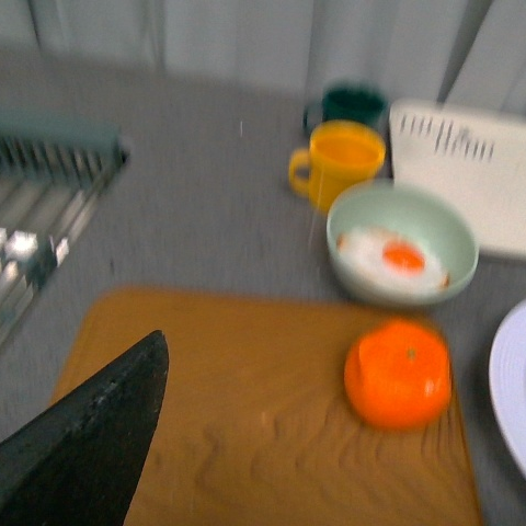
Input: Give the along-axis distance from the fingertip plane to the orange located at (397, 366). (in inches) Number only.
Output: 5.2
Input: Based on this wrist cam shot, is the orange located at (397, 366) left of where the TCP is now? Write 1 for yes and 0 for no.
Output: 0
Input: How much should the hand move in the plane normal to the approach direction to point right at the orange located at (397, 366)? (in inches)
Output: right by 1.9, down by 5.0
